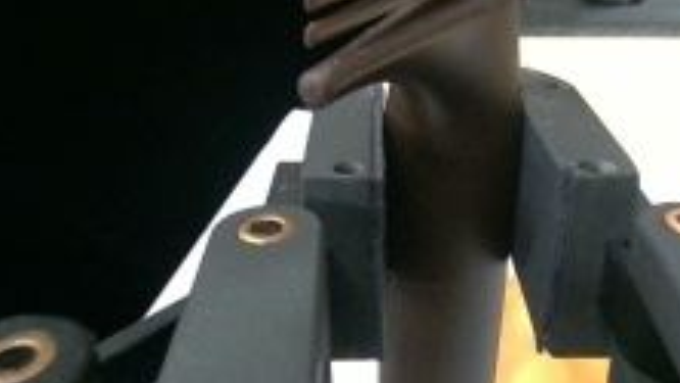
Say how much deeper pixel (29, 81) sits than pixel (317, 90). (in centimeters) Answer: about 102.4 cm
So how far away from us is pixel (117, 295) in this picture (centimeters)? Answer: about 129.9 cm
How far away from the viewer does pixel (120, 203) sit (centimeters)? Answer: about 125.1 cm
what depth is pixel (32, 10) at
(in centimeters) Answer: about 106.3 cm
